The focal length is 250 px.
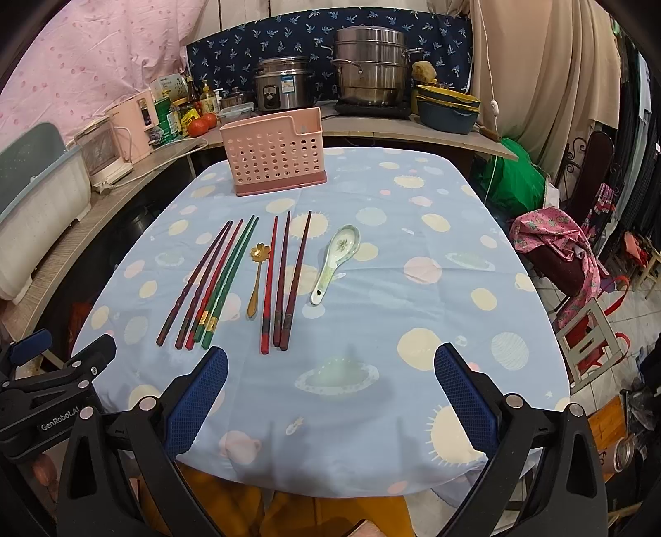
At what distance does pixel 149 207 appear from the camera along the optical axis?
0.656 meters

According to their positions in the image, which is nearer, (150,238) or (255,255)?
(255,255)

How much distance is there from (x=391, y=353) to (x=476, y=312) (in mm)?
113

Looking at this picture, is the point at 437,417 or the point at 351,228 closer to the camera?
the point at 437,417

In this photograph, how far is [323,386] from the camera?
217mm

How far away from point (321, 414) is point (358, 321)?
10.4 cm

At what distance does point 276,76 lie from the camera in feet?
2.454

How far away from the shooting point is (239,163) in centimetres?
42.8

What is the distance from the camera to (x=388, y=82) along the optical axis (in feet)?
2.279

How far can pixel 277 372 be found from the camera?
228 mm

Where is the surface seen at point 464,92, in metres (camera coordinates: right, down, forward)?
(0.599, -0.837, 0.812)

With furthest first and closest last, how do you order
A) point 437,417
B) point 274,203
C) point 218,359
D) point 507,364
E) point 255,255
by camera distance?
point 274,203
point 255,255
point 507,364
point 437,417
point 218,359

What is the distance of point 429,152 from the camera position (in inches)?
27.71

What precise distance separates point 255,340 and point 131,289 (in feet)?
0.808

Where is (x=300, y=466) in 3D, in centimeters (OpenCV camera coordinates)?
(-2.6, 15.4, 16.6)

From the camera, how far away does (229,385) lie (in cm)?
21.8

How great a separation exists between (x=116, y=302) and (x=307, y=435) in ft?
1.150
